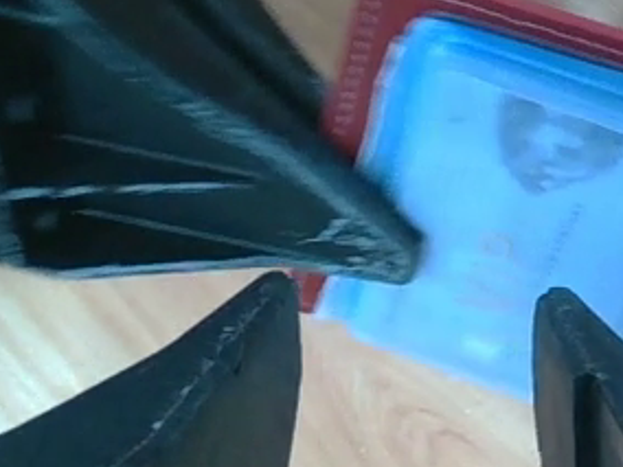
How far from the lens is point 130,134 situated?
0.180 meters

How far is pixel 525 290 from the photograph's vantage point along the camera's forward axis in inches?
7.41

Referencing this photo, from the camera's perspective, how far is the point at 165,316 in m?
0.293

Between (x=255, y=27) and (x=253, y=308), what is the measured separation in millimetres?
66

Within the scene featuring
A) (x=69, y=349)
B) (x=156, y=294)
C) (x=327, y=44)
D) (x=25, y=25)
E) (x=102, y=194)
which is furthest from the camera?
(x=69, y=349)

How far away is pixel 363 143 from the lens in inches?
7.11

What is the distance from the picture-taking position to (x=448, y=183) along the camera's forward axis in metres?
0.178

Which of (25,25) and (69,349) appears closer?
(25,25)

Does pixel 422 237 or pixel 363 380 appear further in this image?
pixel 363 380

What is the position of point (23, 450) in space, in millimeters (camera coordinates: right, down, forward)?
(-24, 18, 86)

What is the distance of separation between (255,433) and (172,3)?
77 millimetres

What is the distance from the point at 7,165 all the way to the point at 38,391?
0.543ft

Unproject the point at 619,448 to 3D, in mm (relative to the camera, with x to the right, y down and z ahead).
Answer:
(27, 19, 81)

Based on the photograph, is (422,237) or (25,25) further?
(422,237)

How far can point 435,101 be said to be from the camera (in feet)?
0.545

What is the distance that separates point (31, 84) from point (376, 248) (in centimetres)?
7.1

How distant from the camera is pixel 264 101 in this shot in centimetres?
17.2

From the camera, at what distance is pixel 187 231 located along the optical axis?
198 millimetres

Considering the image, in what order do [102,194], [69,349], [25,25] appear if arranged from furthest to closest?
[69,349] > [102,194] > [25,25]

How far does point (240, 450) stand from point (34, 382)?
0.220m

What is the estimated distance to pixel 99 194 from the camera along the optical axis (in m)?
0.190

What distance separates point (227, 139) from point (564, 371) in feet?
0.277

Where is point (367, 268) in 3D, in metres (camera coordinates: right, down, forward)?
(0.012, 0.007, 0.195)
